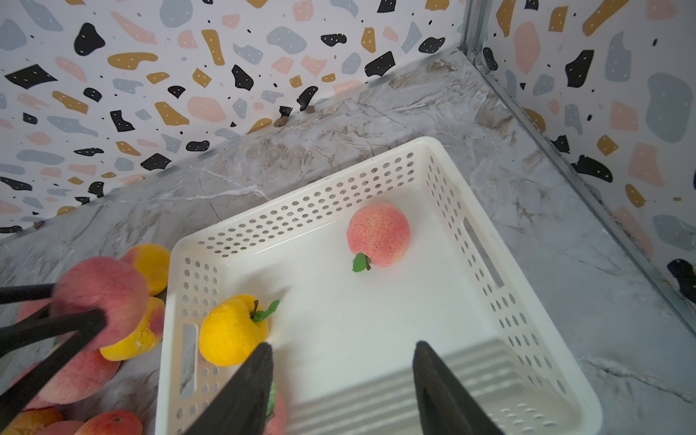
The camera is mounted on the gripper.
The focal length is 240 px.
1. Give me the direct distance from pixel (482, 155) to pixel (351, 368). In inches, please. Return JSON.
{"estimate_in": 12.1}
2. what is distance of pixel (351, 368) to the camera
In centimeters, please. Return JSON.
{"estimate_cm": 27.2}
